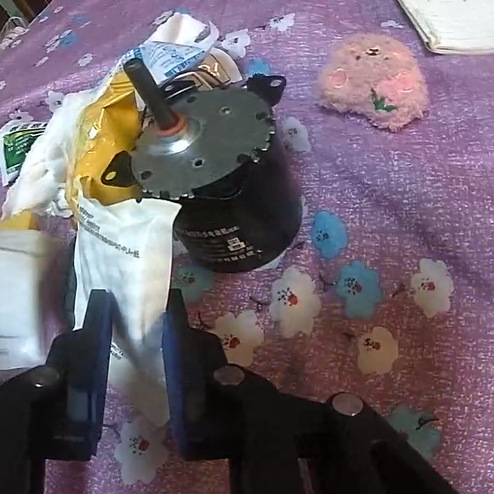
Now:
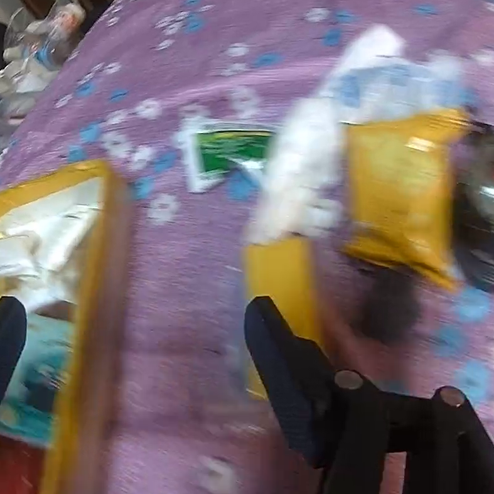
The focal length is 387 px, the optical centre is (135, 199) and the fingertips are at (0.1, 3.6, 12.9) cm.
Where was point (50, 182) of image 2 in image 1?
out of view
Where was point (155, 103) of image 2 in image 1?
out of view
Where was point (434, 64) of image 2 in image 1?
[222, 41]
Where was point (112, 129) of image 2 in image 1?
out of view
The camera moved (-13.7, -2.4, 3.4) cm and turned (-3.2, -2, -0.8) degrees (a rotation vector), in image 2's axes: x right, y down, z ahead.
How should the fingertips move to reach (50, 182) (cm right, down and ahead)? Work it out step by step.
In image 1: out of view, so can't triangulate
Depth by eye ≈ 30.2 cm
Right of the camera ≈ -6.8 cm
Down from the camera ≈ -1.3 cm
Offset = (right, down, depth) - fingertips = (-6.8, -1.3, 30.2) - (0.1, 3.6, 12.9) = (-6.9, -4.9, 17.3) cm
Between the fingers? no
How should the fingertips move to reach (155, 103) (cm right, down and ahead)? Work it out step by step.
In image 1: out of view, so can't triangulate
Depth by eye ≈ 30.4 cm
Right of the camera ≈ 1.6 cm
Down from the camera ≈ -7.7 cm
Offset = (right, down, depth) - fingertips = (1.6, -7.7, 30.4) - (0.1, 3.6, 12.9) = (1.5, -11.3, 17.5) cm
Between the fingers? no
